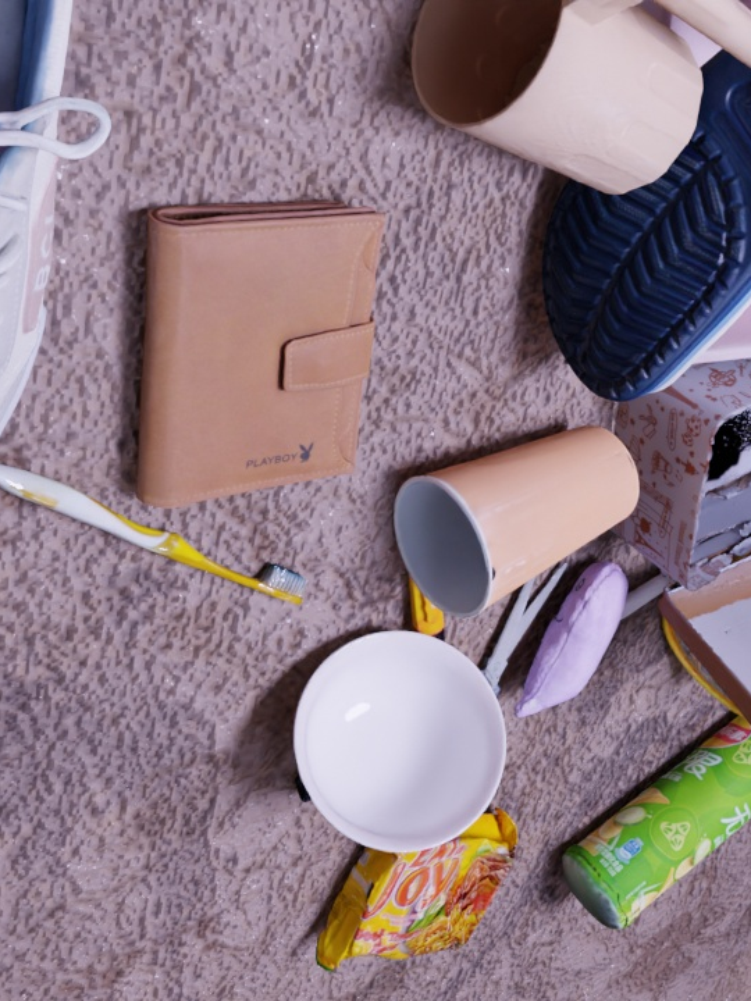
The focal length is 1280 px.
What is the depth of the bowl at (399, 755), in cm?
70.8
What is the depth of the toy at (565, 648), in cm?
81.0
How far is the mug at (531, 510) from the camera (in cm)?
69.1
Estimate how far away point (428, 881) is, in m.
0.810
